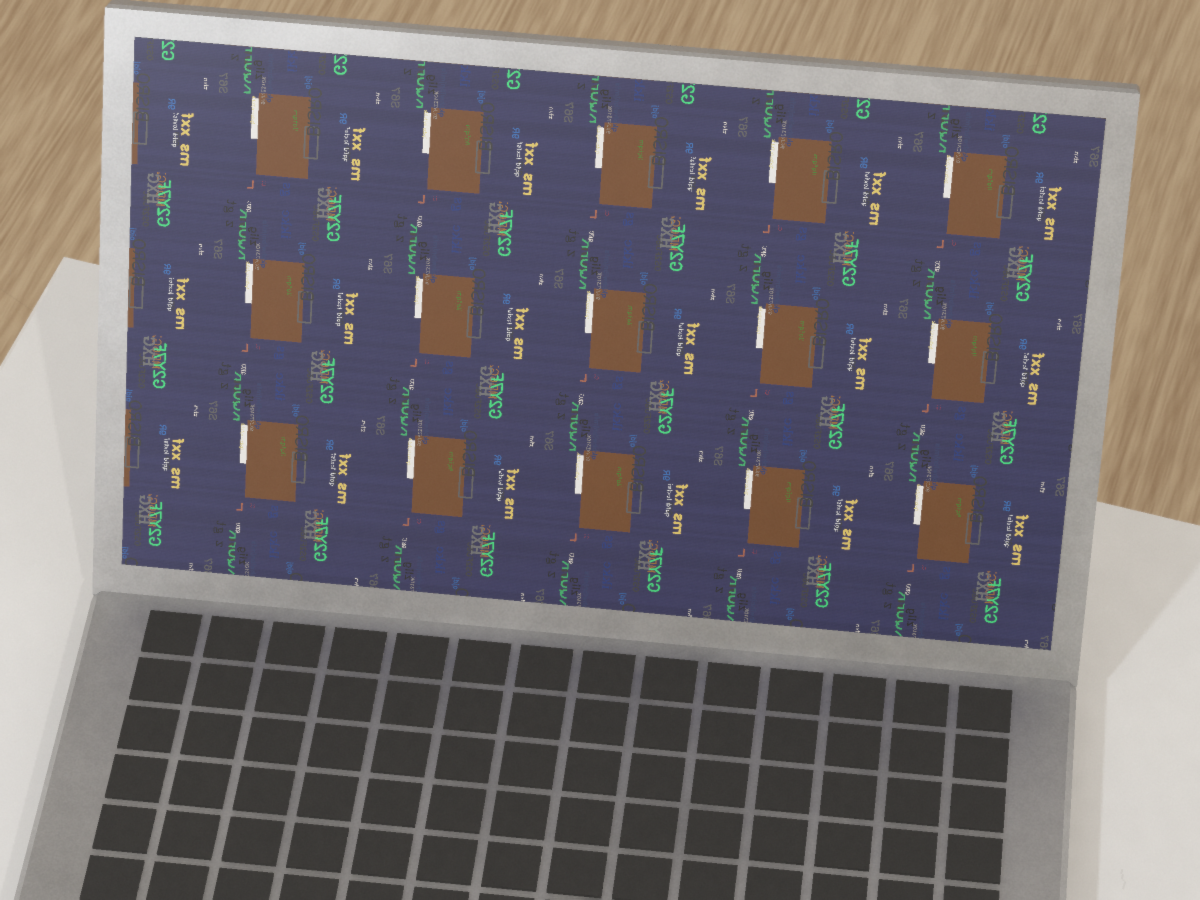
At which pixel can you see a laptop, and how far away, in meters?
[582,469], 1.297 meters

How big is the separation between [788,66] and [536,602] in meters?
0.185

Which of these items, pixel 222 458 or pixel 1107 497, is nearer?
pixel 222 458

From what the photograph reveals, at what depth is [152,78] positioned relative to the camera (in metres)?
1.269

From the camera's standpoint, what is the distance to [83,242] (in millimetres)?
2803

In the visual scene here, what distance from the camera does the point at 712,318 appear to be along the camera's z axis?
127.7 centimetres

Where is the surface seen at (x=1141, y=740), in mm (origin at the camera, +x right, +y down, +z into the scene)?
(163, 88, 1306)

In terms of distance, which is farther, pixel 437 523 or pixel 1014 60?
pixel 1014 60

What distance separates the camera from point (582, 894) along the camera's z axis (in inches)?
49.11

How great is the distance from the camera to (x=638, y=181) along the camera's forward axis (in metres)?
1.266

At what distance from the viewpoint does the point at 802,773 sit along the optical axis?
127.9cm

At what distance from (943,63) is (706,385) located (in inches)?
65.97

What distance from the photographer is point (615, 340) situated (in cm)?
128.3

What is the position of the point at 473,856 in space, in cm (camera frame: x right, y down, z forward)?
(-3.7, 11.8, 125.6)

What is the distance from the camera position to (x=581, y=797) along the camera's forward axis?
4.177 ft

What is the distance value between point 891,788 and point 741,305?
149mm

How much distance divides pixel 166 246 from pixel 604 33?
1.682m

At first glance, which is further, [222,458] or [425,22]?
[425,22]
